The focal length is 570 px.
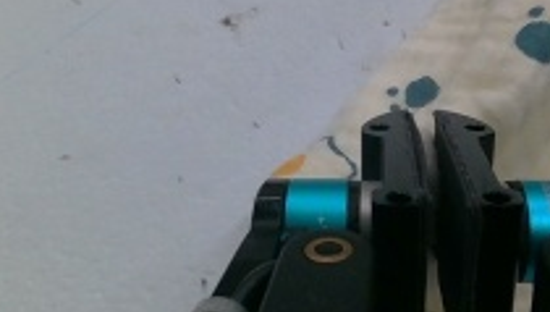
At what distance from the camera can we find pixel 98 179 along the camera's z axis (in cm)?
17.0

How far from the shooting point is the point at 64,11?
8.24 inches

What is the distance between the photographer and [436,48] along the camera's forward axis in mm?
159

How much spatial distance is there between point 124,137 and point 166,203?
0.03 metres

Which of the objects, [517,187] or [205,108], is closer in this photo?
[517,187]

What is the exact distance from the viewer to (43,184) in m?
0.17

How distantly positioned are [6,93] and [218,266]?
95 mm

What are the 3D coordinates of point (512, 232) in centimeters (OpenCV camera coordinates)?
(3.2, 1.0, 7.3)

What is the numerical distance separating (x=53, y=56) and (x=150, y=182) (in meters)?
0.06

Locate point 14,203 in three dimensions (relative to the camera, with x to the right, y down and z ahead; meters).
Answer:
(-0.070, 0.013, 0.170)

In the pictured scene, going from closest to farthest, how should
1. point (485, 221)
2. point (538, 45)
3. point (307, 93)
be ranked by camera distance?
1. point (485, 221)
2. point (538, 45)
3. point (307, 93)

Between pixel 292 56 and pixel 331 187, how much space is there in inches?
4.03

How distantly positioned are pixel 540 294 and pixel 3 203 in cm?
14.9

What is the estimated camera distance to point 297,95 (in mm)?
173

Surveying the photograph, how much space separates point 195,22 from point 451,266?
0.459 ft

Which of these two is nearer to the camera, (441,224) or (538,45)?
(441,224)

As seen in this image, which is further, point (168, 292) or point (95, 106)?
point (95, 106)

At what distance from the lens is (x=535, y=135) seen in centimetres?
13.2

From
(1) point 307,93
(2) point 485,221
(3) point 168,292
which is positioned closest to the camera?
(2) point 485,221

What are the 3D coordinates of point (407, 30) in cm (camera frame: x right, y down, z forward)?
(4.3, -4.1, 17.9)

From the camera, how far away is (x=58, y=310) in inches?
5.93

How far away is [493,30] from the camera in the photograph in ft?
0.44

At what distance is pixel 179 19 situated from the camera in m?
0.20
